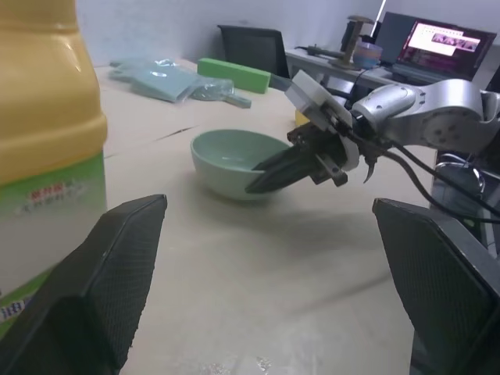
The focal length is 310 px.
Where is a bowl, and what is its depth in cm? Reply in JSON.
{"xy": [226, 154], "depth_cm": 40.7}
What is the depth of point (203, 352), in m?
0.204
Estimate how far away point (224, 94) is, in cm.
67.1
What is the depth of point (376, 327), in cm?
24.4
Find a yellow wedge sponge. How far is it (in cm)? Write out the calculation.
Position in the image: (247, 78)
Edges: (197, 66), (268, 83)
Apparent size = sqrt((268 - 197)**2 + (83 - 66)**2) = 73 px
Actual size ~ 18.5 cm
Distance = focal length * actual size / apparent size = 310 * 18.5 / 73 = 78.6 cm
